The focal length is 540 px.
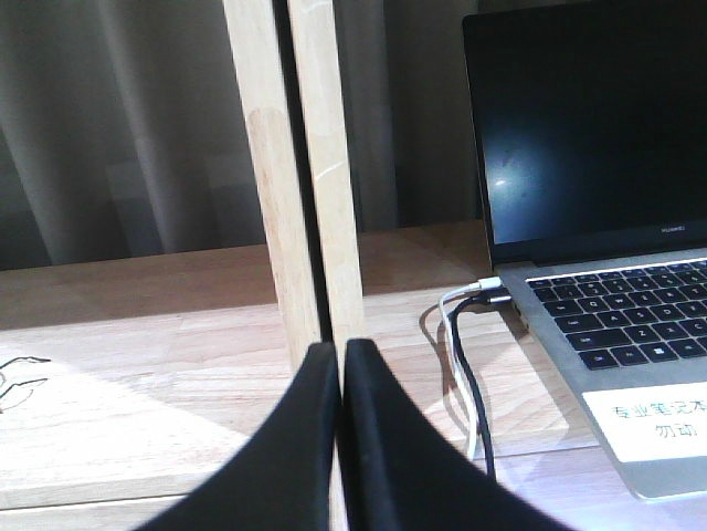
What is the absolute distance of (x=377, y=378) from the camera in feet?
0.320

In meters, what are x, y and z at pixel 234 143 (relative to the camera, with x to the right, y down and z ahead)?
(-0.122, -0.111, 0.619)

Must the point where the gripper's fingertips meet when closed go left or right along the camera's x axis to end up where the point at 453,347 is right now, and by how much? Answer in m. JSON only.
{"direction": "right", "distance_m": 0.076}

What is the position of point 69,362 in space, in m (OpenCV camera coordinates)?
(-0.209, 0.092, 0.422)

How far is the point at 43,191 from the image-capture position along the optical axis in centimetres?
61.6

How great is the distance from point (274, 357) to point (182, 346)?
3.10 inches

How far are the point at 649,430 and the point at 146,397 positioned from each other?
12.14 inches

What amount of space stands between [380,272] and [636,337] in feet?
0.706

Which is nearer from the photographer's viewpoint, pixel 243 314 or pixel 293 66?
pixel 293 66

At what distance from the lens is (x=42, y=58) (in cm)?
56.8

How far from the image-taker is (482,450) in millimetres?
315

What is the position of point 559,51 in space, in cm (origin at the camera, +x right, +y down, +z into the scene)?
(18.1, -15.8, 45.9)

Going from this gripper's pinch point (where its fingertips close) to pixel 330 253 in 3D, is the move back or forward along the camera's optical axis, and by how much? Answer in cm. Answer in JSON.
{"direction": "forward", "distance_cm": 14.2}

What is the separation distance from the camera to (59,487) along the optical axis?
0.316m

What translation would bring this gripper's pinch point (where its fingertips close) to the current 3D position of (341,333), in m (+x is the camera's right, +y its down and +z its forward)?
(0.000, 0.017, 0.161)

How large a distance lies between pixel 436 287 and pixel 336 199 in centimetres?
24.1

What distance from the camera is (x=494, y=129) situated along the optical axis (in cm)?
46.2

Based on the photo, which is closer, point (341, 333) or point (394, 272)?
point (341, 333)

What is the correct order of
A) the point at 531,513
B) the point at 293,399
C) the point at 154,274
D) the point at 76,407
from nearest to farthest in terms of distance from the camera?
1. the point at 531,513
2. the point at 293,399
3. the point at 76,407
4. the point at 154,274

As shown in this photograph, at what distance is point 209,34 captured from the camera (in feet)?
1.874

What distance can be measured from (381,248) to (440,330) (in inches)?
6.05

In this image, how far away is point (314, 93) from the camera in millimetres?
232

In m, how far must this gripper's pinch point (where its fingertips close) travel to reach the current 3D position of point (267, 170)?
0.137

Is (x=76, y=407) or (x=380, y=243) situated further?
(x=380, y=243)

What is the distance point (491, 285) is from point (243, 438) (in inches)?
8.80

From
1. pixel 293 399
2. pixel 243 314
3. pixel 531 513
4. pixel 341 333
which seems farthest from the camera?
pixel 243 314

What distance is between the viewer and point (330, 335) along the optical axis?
288 millimetres
